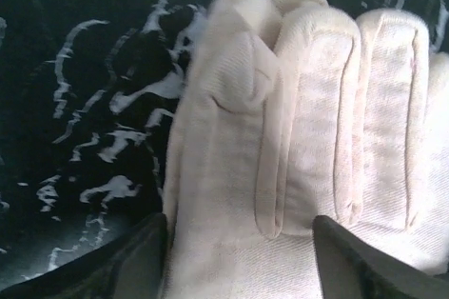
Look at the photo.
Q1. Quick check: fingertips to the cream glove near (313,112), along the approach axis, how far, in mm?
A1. 31mm.

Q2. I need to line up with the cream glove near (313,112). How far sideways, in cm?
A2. 2.8cm to the right.

